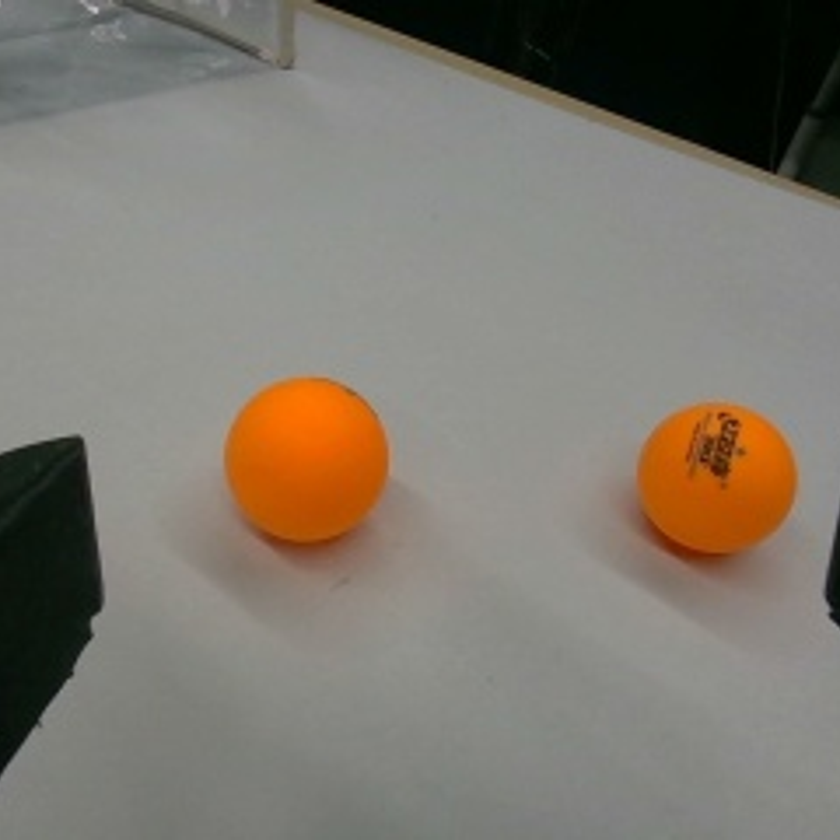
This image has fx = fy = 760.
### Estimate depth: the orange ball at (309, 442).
Approximately 17.2cm.

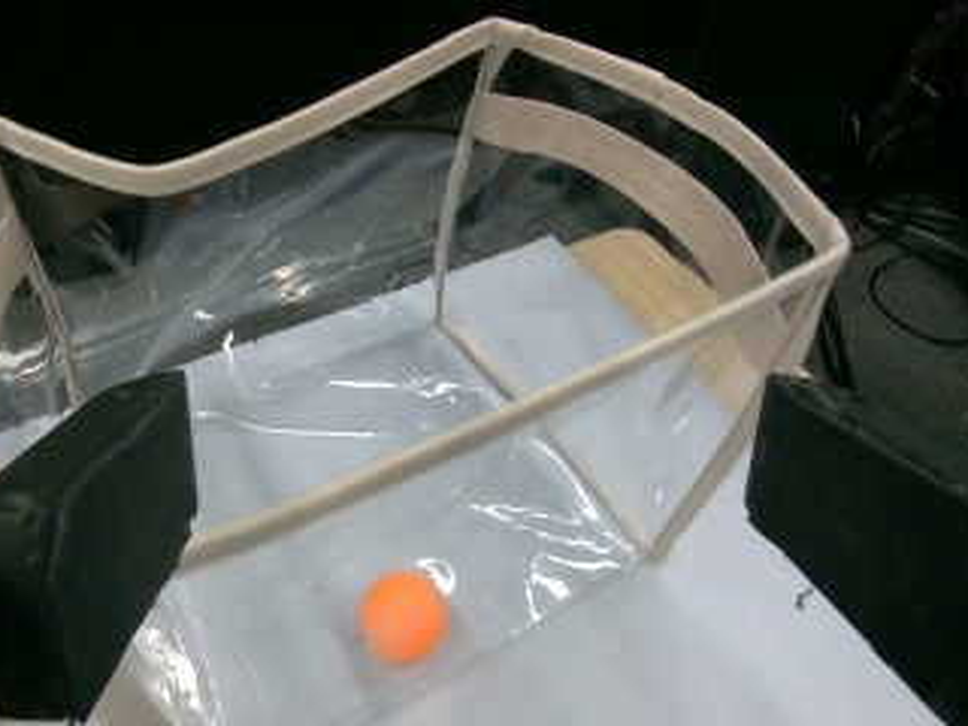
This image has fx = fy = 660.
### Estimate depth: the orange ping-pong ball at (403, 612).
Approximately 29.5cm.

